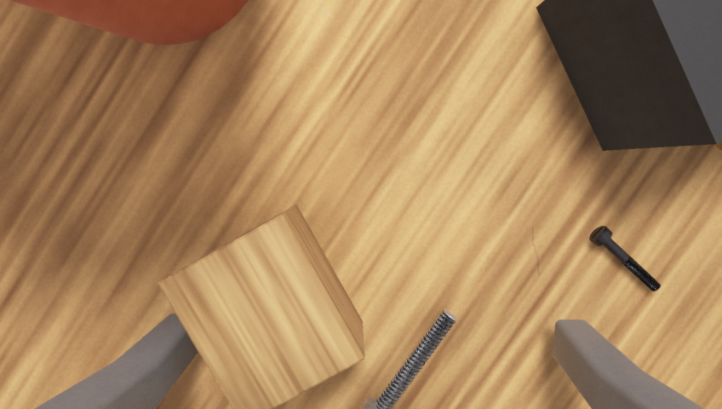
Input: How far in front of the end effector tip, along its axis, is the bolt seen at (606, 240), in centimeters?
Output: 0.7 cm.
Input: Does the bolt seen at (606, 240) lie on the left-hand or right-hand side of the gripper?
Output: Right.
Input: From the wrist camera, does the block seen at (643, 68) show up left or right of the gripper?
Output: Right.
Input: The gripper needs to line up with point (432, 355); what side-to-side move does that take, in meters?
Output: 0.017 m to the right.
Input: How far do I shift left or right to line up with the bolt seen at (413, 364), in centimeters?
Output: 1.1 cm to the right.
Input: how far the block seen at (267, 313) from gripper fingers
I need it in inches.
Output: 1.4 in.
